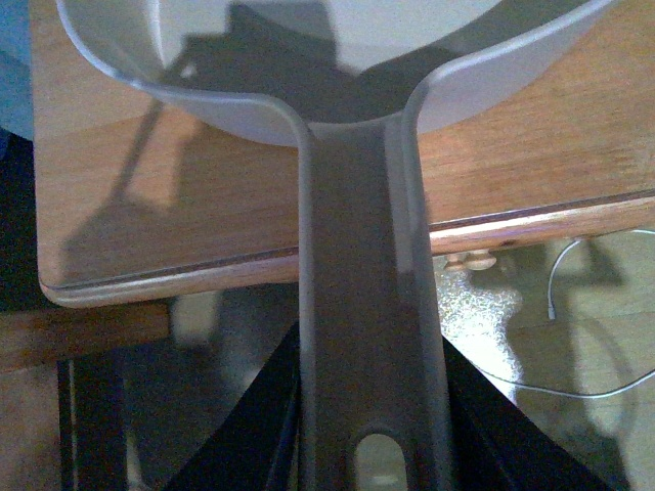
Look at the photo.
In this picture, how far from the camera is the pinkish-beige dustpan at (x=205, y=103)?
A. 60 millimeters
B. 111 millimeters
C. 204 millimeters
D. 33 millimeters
B.
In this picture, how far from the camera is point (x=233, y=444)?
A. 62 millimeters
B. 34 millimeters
A.
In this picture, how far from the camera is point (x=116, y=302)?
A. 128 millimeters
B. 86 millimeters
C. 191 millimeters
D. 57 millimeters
C.
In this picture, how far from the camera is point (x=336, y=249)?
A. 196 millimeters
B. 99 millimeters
B.
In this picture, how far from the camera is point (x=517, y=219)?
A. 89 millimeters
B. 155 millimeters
B.
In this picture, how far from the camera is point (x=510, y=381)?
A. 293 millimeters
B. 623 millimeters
B.
